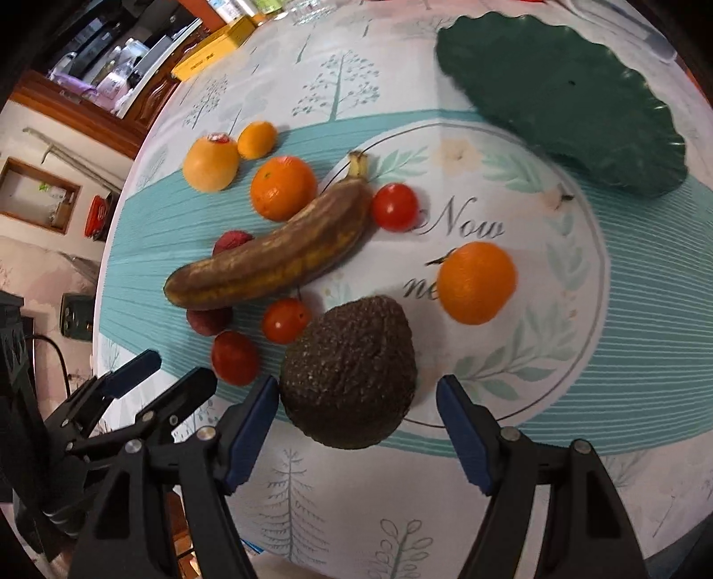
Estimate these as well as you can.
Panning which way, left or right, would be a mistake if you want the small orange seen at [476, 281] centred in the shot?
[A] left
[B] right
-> A
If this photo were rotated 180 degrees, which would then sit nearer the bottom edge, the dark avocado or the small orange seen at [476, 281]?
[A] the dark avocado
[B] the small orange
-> B
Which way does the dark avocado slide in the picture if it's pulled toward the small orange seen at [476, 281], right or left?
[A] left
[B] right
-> B
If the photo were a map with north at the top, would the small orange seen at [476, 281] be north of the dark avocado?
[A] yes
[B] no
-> A
